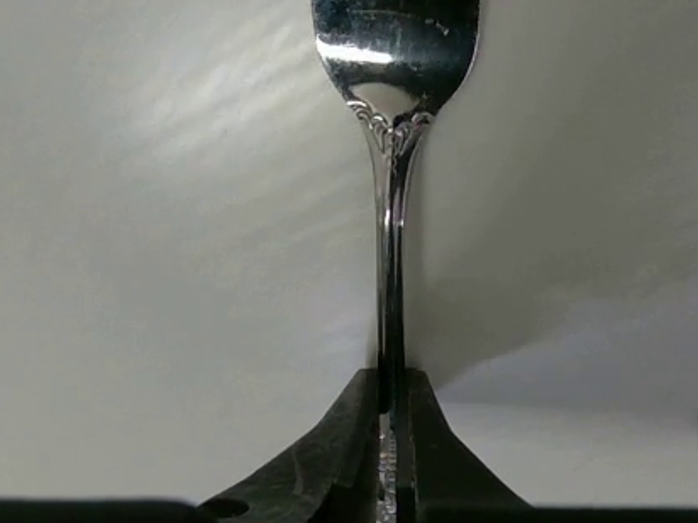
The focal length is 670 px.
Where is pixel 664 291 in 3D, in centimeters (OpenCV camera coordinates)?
(5.9, 0.6, 11.8)

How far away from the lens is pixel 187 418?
6.61 inches

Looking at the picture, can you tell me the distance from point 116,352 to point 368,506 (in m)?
0.086

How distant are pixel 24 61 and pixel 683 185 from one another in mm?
116

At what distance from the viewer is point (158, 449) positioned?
6.97 inches

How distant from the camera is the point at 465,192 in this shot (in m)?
0.118

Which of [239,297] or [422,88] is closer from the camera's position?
[422,88]

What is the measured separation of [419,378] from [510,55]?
64 millimetres

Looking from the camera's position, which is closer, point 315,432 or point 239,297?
point 315,432

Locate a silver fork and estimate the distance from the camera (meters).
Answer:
(392, 68), 0.105 meters

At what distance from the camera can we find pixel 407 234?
0.410 feet

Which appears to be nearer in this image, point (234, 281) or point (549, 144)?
point (549, 144)

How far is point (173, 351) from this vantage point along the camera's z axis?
0.156m

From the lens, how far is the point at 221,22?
0.112 m

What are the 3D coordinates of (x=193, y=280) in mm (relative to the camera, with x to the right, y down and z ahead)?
(-32, 4, 143)

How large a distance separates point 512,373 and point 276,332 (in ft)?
0.168

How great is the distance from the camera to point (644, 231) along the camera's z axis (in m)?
0.113

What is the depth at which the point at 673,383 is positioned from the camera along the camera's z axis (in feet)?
0.422
